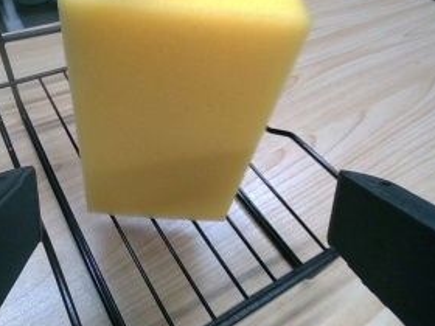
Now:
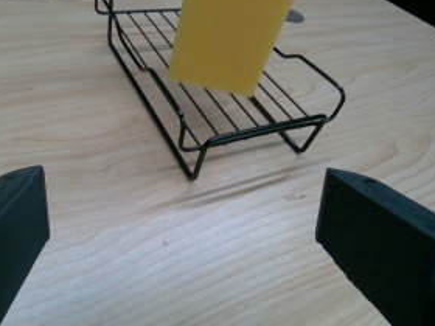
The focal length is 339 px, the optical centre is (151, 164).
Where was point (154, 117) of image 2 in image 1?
[84, 253]
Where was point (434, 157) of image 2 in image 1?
out of view
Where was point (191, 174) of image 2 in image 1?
out of view
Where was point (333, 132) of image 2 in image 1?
hidden
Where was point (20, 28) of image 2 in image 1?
out of view
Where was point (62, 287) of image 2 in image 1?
out of view
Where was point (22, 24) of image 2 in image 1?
out of view
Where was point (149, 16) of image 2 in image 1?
hidden
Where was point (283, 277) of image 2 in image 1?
out of view
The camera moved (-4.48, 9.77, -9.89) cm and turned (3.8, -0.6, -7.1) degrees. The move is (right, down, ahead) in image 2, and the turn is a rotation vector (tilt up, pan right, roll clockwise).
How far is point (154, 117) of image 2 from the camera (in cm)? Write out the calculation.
Match in image 1: (84, 253)
Lens distortion: small
Corrected for the turn = (84, 253) rotated by (-3.8, 0.6, 7.1) degrees = (74, 268)
Disparity in y = 268 - 117 = 151 px
Pixels from centre = 268 - 164 = 104 px
Depth = (focal length * move down - pixels from centre * move ahead) / disparity = (339 * 9.77 - 104 * (-9.89)) / 151 = (3312.03 - (-1028.56)) / 151 = 4340.59 / 151 = 28.7 cm
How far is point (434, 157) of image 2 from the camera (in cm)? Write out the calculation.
Match in image 1: out of view, so can't triangulate
Depth ≈ 31.3 cm
